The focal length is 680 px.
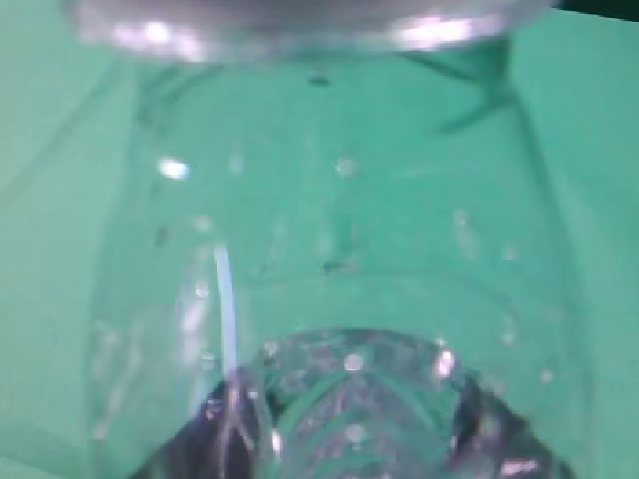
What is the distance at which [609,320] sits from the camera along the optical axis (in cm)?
28.0

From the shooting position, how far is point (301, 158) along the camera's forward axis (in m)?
0.349

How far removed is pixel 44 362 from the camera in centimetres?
28.3

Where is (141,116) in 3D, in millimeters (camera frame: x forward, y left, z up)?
(373, 97, 67)

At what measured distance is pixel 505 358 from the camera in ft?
0.888

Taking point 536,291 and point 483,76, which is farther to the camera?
point 483,76

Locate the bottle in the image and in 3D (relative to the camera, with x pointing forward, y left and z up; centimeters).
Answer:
[337,251], at (30.8, -0.8, -0.6)

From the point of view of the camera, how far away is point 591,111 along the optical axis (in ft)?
1.185

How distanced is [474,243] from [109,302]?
0.533 feet

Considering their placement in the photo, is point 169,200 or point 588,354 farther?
point 169,200

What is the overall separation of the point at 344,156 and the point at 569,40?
16.8 cm

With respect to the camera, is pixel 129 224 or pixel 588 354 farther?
pixel 129 224

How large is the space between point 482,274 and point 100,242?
0.574 ft

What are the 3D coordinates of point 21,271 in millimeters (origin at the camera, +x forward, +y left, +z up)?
(312, 132, -14)

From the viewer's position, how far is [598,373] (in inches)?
10.46

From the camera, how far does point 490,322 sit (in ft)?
0.923

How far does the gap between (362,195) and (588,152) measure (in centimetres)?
12.0

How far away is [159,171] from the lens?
1.142 ft
